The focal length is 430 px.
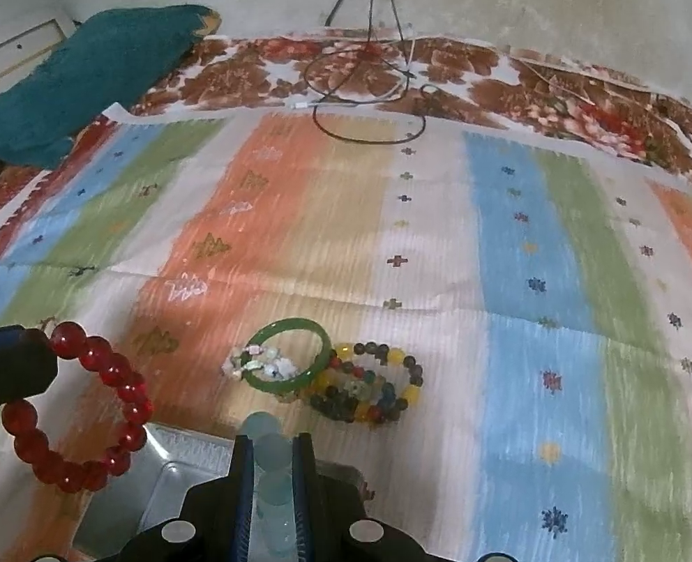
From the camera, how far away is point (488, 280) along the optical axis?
395 mm

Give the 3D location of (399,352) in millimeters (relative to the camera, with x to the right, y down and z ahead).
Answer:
(43, 55, 334)

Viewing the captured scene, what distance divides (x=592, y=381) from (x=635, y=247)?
24.8 centimetres

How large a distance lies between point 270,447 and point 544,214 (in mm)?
476

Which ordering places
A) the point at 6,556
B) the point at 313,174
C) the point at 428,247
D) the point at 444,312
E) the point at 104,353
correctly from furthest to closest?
1. the point at 313,174
2. the point at 428,247
3. the point at 444,312
4. the point at 6,556
5. the point at 104,353

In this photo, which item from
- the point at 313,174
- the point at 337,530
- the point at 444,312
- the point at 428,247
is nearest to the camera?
the point at 337,530

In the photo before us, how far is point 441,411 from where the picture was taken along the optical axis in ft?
0.972

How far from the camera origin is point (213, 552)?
65 millimetres

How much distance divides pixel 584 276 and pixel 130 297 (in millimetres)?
460

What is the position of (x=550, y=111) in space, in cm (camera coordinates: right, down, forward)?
(39.8, -33.3, 71.3)

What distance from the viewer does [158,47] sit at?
31.92 inches

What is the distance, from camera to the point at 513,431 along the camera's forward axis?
284mm

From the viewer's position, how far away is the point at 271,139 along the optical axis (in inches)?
23.69

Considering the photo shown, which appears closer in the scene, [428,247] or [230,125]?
[428,247]

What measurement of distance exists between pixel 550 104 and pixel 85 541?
36.25 inches

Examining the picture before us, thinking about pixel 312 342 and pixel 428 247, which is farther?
pixel 428 247

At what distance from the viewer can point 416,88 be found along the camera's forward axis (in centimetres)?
74.7

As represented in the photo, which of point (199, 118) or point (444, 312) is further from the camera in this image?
point (199, 118)

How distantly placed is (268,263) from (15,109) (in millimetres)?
701

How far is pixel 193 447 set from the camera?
227mm

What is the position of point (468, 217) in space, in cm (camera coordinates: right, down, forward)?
(13.8, -7.4, 46.9)

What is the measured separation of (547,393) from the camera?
1.003ft

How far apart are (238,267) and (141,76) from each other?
65.4cm
